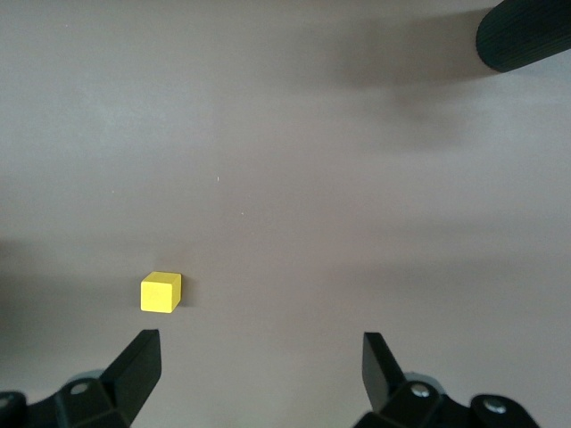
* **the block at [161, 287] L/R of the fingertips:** left
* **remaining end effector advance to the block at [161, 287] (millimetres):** 362
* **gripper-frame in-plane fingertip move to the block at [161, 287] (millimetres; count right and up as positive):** [-181, -94]
